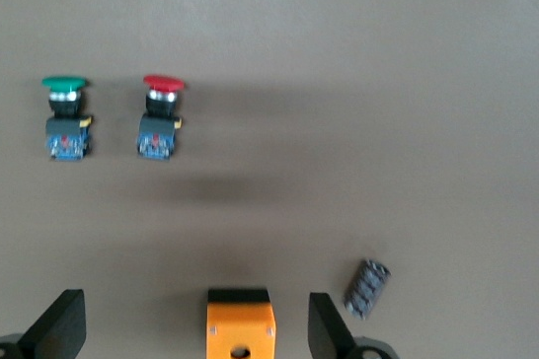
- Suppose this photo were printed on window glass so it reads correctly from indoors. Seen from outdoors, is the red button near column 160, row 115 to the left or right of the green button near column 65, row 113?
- left
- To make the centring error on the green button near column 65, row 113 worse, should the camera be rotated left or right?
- right
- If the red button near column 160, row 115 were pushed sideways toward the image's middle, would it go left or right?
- right
